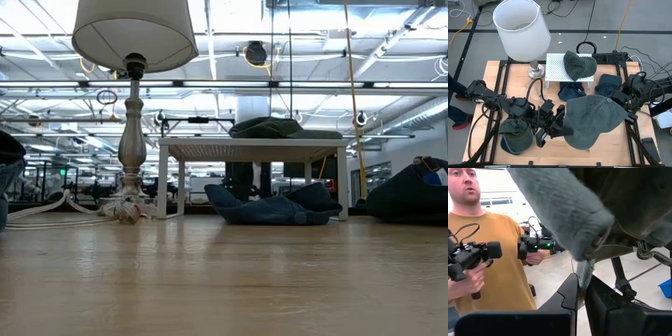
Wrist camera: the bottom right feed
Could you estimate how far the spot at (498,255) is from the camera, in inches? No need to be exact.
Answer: 20 in.
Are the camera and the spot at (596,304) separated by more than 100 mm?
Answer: No.
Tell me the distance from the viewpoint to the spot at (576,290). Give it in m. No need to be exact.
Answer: 0.08 m.
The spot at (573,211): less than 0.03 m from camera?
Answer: No.
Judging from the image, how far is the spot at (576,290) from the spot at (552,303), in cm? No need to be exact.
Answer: 2 cm.
